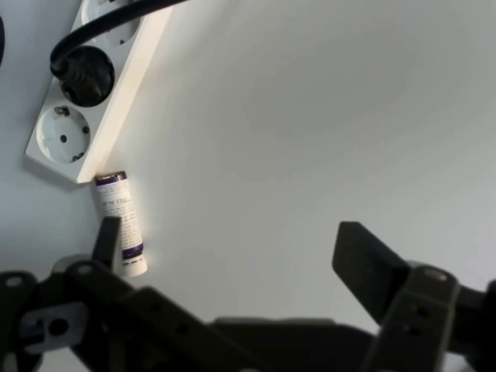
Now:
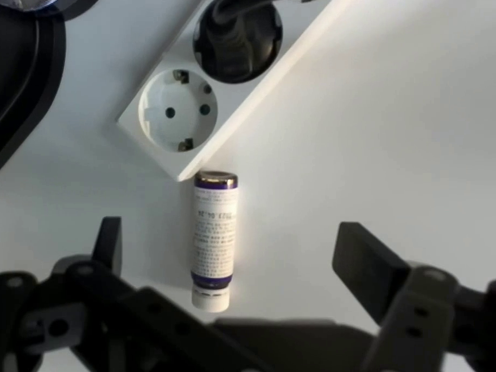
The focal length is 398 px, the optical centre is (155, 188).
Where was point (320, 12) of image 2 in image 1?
[133, 44]
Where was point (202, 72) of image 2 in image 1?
[72, 104]
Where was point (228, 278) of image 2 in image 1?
[138, 247]
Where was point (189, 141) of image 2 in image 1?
[81, 154]
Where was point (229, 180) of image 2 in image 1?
[119, 175]
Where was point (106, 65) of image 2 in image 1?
[14, 119]
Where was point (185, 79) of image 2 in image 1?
[66, 113]
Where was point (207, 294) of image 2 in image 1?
[127, 263]
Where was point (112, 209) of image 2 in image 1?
[46, 225]
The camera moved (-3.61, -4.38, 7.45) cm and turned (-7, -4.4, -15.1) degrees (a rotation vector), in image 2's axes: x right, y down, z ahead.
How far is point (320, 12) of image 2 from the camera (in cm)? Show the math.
Same point in image 1: (133, 44)
Lens distortion: small
With the camera's turn undone = (133, 44) rotated by (7, 4.4, 15.1) degrees = (210, -10)
Parallax in x = 210 − 320 = -110 px
Pixels from centre = 210 − 155 = 55 px
Depth = (focal length × move right − pixels from centre × move ahead) ÷ parallax = (398 × (-3.61) − 55 × 7.45) ÷ (-110) = (-1436.78 − 409.75) ÷ (-110) = -1846.53 ÷ (-110) = 16.8 cm
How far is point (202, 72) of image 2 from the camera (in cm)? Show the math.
Same point in image 1: (72, 104)
Lens distortion: small
With the camera's turn undone = (72, 104) rotated by (7, 4.4, 15.1) degrees = (132, 38)
Parallax in x = 132 − 202 = -70 px
Pixels from centre = 132 − 155 = -23 px
Depth = (focal length × move right − pixels from centre × move ahead) ÷ parallax = (398 × (-3.61) − (-23) × 7.45) ÷ (-70) = (-1436.78 − (-171.35)) ÷ (-70) = -1265.43 ÷ (-70) = 18.1 cm
